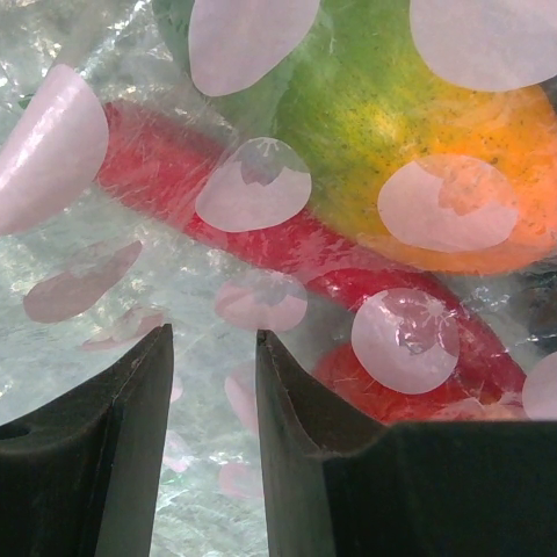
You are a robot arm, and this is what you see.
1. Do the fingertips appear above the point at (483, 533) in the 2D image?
yes
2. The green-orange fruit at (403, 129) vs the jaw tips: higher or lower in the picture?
higher
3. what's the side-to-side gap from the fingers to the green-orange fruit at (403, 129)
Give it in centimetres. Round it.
right: 4 centimetres
